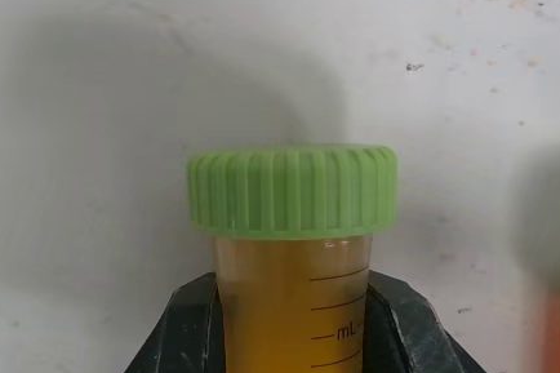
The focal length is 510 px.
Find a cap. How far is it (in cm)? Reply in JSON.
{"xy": [288, 190], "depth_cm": 7.5}
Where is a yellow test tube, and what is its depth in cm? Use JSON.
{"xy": [292, 214], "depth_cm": 7.5}
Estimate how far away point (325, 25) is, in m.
0.091
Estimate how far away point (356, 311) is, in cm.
8.3
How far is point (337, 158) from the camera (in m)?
0.074
